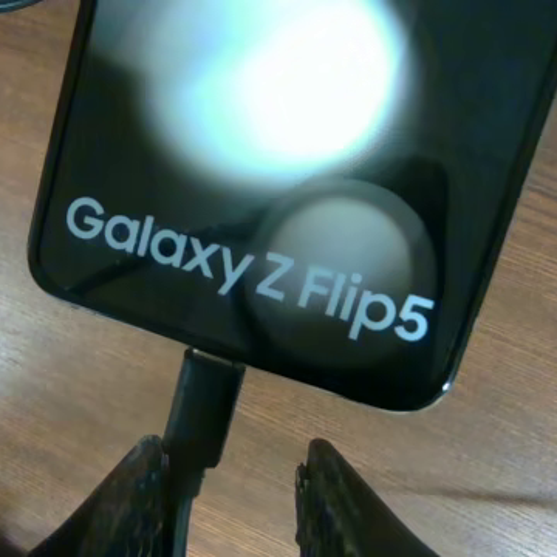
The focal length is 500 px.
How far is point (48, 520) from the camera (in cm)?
32.5
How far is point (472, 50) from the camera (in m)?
0.071
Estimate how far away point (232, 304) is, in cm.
7.7
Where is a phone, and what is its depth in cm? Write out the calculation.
Position in the image: (294, 138)
Opposite edges: (66, 69), (511, 214)
Size in pixels = √((511 - 66)² + (214 - 69)²) = 468 px
Actual size ≈ 7.0 cm
Distance = focal length × actual size / size in pixels = 500 × 7.0 / 468 = 7.5 cm
